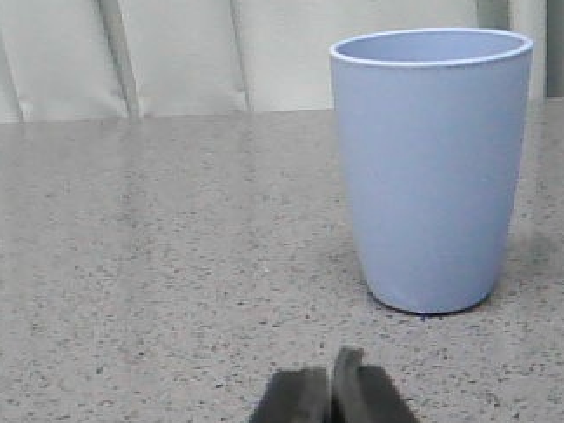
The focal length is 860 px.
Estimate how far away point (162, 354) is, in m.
0.328
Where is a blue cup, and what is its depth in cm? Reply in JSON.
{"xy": [427, 100], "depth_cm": 30.2}
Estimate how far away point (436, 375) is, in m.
0.307
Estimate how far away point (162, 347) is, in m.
0.334
